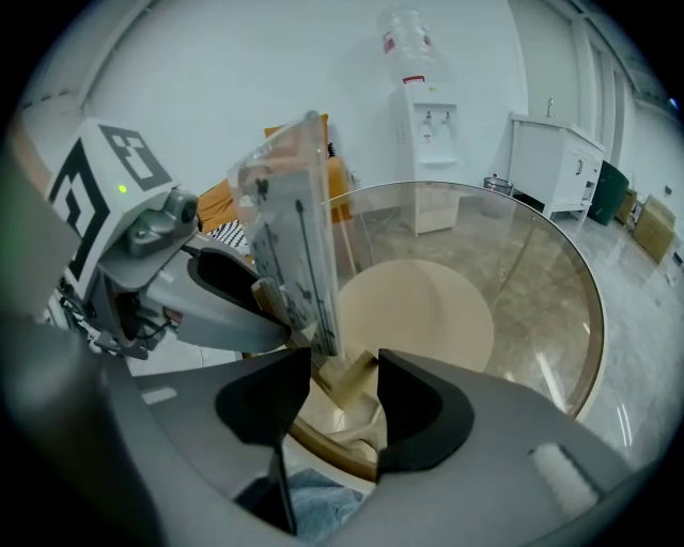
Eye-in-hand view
The distance from the camera to the surface at column 444, row 143 is 59.7 centimetres.
Measured from the camera, the farther of the surface at column 407, row 212 and the surface at column 454, row 290 is the surface at column 407, row 212.
The surface at column 459, row 236 lies at roughly 39.8 centimetres from the camera.
